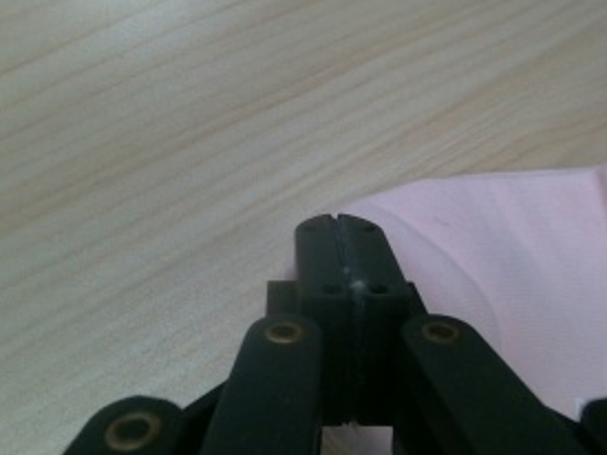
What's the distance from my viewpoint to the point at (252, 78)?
About 14.3 cm
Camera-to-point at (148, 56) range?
About 14.1 cm
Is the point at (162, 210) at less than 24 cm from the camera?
Yes
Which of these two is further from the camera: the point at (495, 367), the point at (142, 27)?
The point at (142, 27)
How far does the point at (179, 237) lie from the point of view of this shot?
About 12.1 cm
